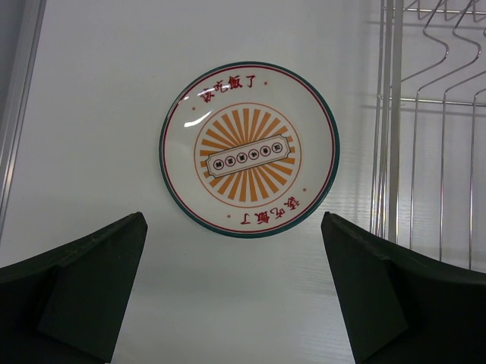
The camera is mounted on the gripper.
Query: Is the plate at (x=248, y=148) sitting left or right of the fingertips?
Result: For the plate at (x=248, y=148), it's right.
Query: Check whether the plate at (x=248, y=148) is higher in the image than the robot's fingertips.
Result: Yes.
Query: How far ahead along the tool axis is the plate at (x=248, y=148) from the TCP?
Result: About 0.173 m, forward only.
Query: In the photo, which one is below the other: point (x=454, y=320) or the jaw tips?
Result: In the photo, point (x=454, y=320) is below the jaw tips.
